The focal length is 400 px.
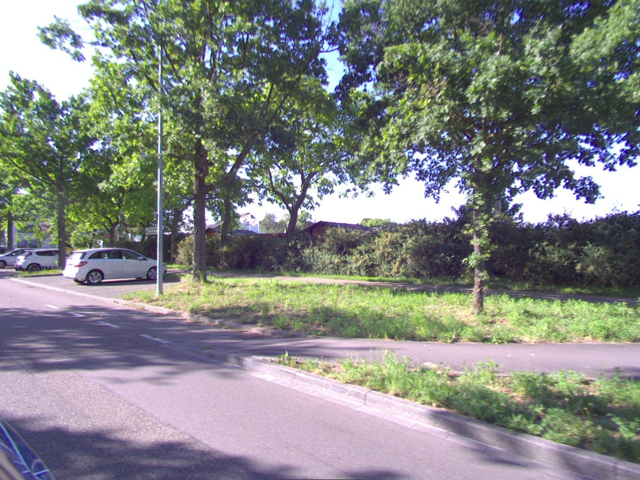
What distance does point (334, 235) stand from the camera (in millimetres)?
20514

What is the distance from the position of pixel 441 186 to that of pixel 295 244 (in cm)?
791

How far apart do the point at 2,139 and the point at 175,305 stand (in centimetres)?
1879

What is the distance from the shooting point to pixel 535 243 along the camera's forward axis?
13.7 metres

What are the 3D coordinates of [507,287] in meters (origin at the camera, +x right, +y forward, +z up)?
(6.18, 13.06, -1.53)

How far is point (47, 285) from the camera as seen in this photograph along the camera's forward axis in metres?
18.2

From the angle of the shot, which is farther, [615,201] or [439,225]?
[439,225]

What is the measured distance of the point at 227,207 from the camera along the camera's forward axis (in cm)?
2660

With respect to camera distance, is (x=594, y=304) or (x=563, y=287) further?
(x=563, y=287)

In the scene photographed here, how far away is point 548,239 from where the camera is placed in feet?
44.0

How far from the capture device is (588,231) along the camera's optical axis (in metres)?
13.3

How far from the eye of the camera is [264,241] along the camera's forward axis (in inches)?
945

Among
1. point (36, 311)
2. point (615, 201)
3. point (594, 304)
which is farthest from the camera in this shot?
point (615, 201)

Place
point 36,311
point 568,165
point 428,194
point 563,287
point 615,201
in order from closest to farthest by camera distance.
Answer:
1. point 36,311
2. point 563,287
3. point 615,201
4. point 568,165
5. point 428,194

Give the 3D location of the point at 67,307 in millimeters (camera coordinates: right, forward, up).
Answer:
(-6943, 11076, -1789)

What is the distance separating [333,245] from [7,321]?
13235mm

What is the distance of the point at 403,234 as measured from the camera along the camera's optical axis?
17842mm

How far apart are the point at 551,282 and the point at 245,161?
1089cm

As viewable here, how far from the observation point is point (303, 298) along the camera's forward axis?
10.5 meters

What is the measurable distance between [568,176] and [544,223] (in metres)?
2.06

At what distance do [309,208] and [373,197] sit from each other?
4790 mm

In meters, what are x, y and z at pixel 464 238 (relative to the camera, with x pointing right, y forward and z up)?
(5.66, 15.51, 0.05)

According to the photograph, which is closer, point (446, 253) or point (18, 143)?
point (446, 253)
